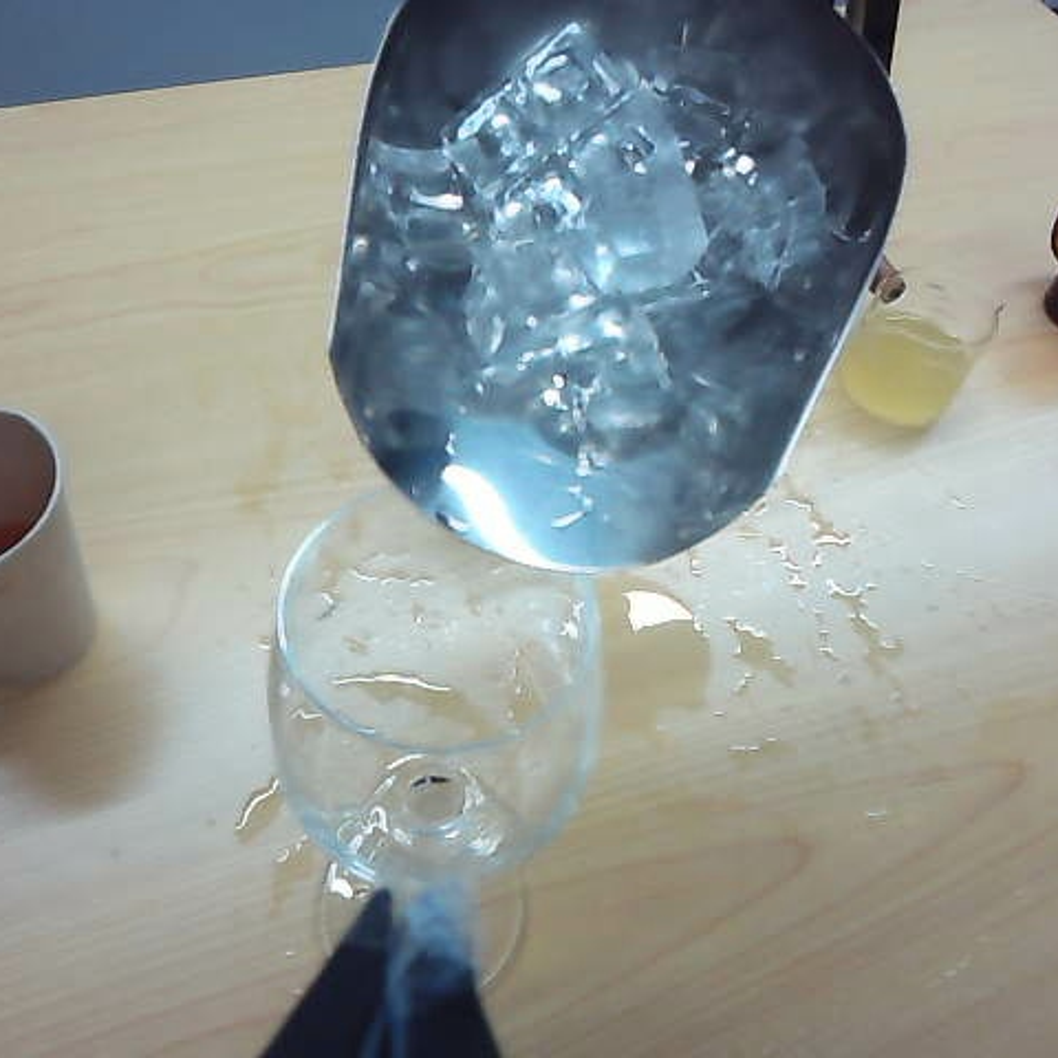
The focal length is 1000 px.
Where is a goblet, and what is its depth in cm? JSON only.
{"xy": [439, 706], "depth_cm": 40.7}
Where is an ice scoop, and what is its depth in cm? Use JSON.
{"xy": [415, 351], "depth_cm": 20.6}
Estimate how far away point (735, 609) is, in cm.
44.6
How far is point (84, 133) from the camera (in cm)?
61.8
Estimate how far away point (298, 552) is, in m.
0.446
